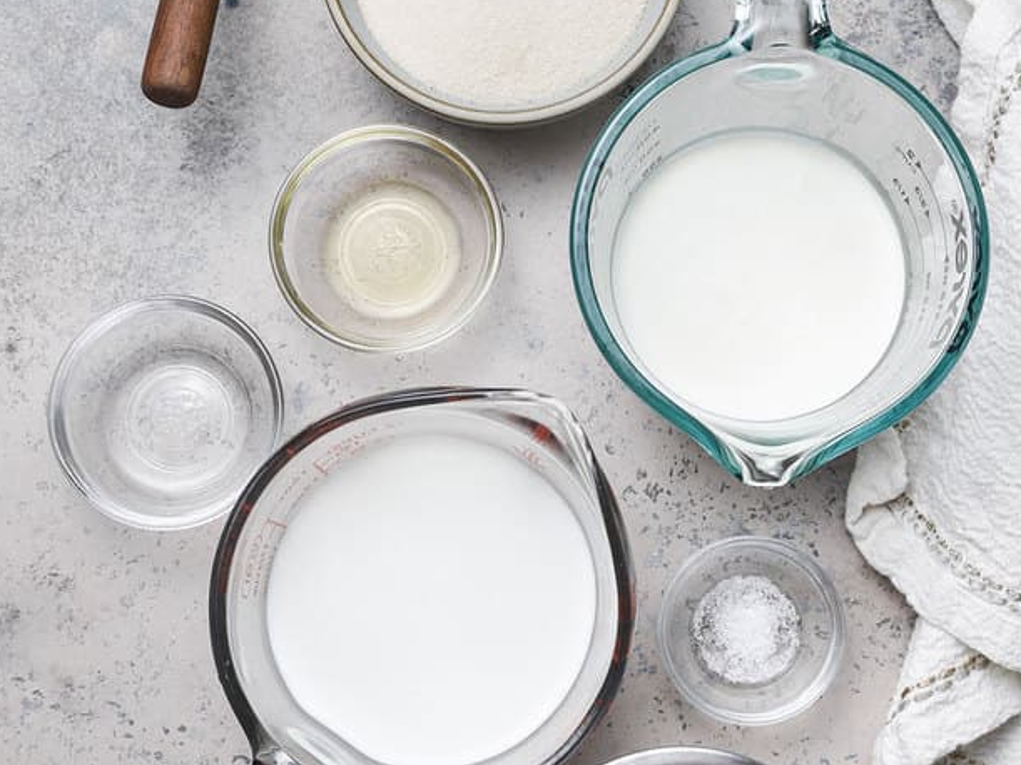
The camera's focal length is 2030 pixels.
Edge to edge, how wide is the small glass bowl at 166,411? Roughly is fine. -> 8cm
If I'm looking through this camera, how far away is the small glass bowl at 166,411? Roughly is fine. -> 69cm
Compute the depth of the glass measuring cup at 839,117 in camera coordinates. Roughly is fine. -> 64cm
